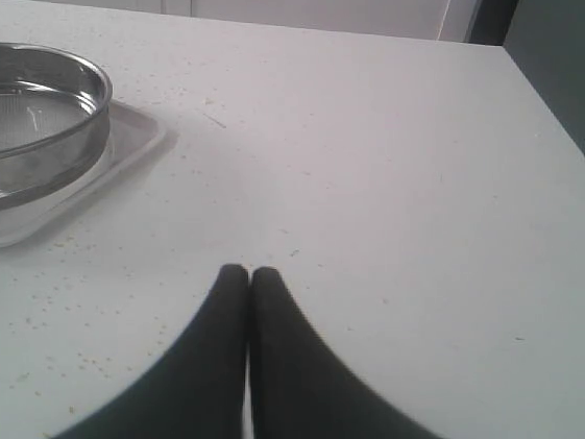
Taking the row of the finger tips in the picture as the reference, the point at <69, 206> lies above it.
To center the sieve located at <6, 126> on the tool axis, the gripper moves 8.2 inches to the left and 2.1 inches down.
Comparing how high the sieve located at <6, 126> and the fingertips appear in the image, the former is higher.
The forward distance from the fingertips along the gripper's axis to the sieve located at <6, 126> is 13.4 inches.
